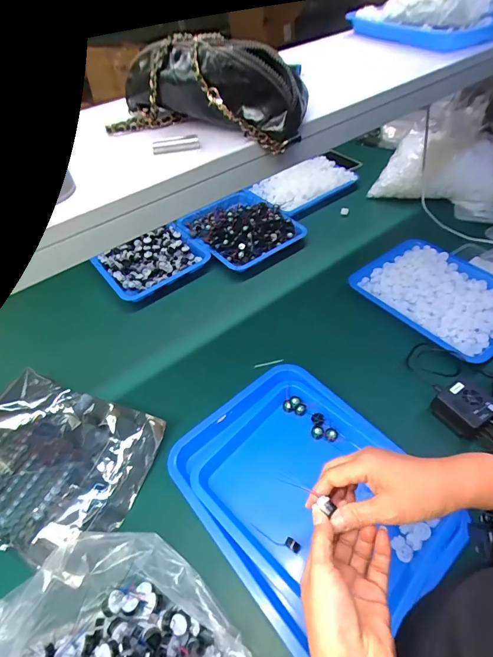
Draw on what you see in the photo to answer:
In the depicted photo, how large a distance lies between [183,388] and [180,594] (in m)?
0.350

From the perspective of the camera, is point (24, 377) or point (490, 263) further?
point (490, 263)

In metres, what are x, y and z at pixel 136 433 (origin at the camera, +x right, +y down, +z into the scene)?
(-0.193, 0.184, 0.619)

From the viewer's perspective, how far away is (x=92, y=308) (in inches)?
33.18

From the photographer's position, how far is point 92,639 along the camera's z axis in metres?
0.429

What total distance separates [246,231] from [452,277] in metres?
0.492

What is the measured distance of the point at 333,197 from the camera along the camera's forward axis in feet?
3.185

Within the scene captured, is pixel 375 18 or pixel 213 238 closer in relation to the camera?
pixel 375 18

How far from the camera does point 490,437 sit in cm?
57.2

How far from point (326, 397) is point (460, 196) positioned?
2.350 feet

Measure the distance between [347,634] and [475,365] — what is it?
56.2cm

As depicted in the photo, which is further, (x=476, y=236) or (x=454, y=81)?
(x=476, y=236)

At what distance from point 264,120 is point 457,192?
0.770m

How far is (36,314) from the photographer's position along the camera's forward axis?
0.812 meters

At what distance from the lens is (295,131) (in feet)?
1.307

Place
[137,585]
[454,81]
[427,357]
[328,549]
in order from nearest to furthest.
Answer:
[328,549], [137,585], [454,81], [427,357]

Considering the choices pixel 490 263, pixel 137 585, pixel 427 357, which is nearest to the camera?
pixel 137 585

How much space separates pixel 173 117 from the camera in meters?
0.429

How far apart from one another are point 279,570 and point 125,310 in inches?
24.86

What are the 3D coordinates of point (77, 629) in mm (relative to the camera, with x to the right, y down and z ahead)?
(-213, 380, 445)

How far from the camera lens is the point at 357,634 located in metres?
0.256

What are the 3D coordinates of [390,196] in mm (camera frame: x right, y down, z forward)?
(402, -367, 980)

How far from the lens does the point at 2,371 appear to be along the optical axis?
78.8 cm
